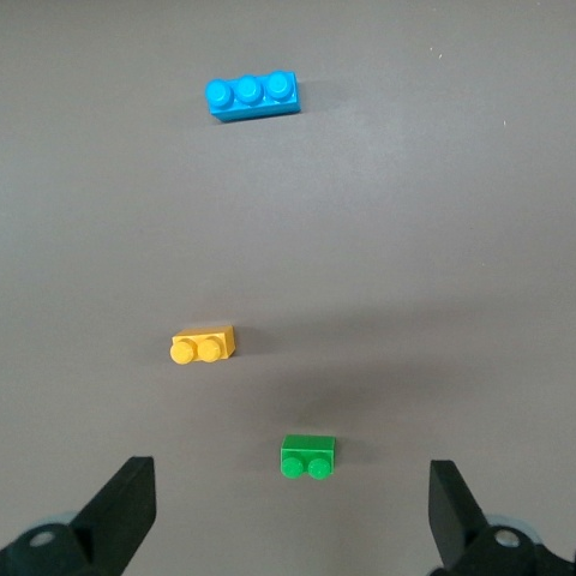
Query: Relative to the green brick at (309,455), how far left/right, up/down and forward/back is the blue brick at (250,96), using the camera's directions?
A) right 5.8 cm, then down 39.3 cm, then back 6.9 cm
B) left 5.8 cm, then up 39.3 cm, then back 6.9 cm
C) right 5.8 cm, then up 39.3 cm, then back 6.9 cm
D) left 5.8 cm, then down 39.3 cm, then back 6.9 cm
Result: B)
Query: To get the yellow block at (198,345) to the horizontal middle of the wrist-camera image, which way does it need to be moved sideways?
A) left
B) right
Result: B)
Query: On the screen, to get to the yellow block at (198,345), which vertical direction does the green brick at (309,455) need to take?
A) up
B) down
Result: A)
